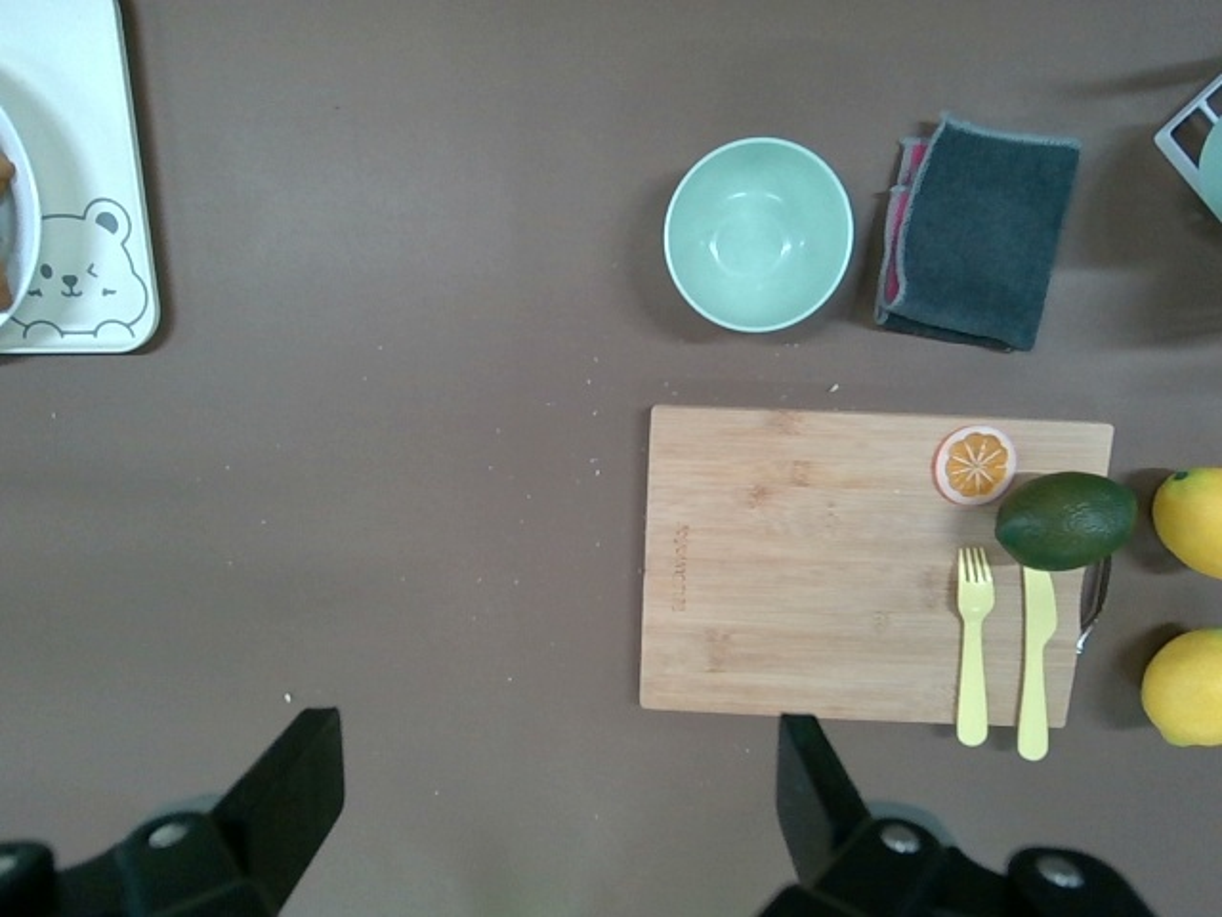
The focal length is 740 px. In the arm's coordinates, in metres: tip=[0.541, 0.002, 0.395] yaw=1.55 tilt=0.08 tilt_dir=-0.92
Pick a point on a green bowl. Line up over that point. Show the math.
Green bowl: pixel (757, 237)
Where the gripper would land: (629, 453)
Error right in the image: about 0.089 m
Error up in the image: about 0.154 m
Image right, in the arm's axes = (cos(yaw), sin(yaw)) = (cos(1.55), sin(1.55)) = (0.021, 1.000)
Image up, in the arm's axes = (-sin(yaw), cos(yaw)) = (-1.000, 0.021)
Move = error right * image right + error up * image up = 0.089 * (0.021, 1.000) + 0.154 * (-1.000, 0.021) = (-0.152, 0.092) m
New position = tip + move = (0.541, 0.002) + (-0.152, 0.092) = (0.389, 0.094) m
Distance to move = sqrt((-0.152)^2 + 0.092^2) = 0.178 m
Lined up to begin with (within 0.02 m)? 0.178 >= 0.02, so no
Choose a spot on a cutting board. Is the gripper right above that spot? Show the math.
Cutting board: pixel (804, 535)
Where the gripper would land: (629, 453)
Error right in the image: about 0.129 m
Error up in the image: about -0.058 m
Image right, in the arm's axes = (cos(yaw), sin(yaw)) = (cos(1.55), sin(1.55)) = (0.021, 1.000)
Image up, in the arm's axes = (-sin(yaw), cos(yaw)) = (-1.000, 0.021)
Move = error right * image right + error up * image up = 0.129 * (0.021, 1.000) + (-0.058) * (-1.000, 0.021) = (0.061, 0.128) m
New position = tip + move = (0.541, 0.002) + (0.061, 0.128) = (0.602, 0.130) m
Distance to move = sqrt(0.061^2 + 0.128^2) = 0.142 m
Lined up (within 0.02 m)? 0.142 >= 0.02, so no
